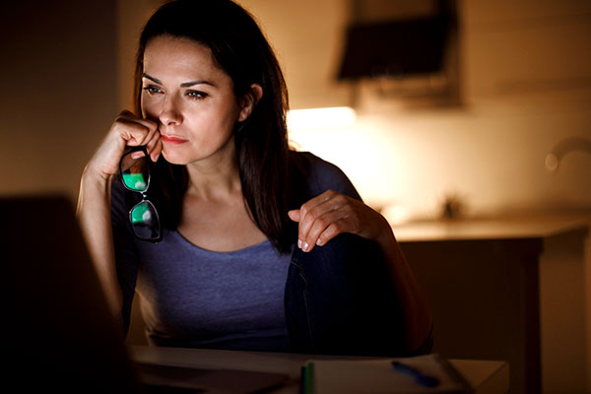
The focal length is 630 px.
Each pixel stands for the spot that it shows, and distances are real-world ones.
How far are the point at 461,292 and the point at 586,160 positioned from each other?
1.62 m

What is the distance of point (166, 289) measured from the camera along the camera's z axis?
1340 millimetres

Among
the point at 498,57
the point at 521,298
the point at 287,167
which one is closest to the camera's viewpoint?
the point at 287,167

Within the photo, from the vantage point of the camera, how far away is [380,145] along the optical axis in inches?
141

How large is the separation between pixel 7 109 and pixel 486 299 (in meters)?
2.85

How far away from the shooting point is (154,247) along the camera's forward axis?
136 cm

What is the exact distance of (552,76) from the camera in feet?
10.3

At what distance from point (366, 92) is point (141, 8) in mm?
1451

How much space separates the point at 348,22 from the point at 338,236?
250cm

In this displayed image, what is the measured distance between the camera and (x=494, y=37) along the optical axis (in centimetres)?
321

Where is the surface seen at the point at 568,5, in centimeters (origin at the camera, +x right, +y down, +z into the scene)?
(133, -93, 309)

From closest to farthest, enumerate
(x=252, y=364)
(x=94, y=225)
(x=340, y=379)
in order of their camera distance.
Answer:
(x=340, y=379)
(x=252, y=364)
(x=94, y=225)

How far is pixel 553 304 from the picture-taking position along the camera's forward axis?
6.90ft

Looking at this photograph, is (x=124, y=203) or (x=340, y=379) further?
(x=124, y=203)

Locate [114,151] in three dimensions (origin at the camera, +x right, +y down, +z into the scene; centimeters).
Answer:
(-35, -9, 123)

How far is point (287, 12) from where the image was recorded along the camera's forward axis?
3.54m

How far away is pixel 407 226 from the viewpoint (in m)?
2.79

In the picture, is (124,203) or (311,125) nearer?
(124,203)

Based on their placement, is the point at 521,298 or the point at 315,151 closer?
the point at 521,298

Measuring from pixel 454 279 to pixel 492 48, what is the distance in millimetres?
1647

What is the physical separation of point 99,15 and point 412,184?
207cm

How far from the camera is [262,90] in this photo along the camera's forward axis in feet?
5.00

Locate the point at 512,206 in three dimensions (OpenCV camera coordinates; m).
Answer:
(1.15, 0.05, 3.35)
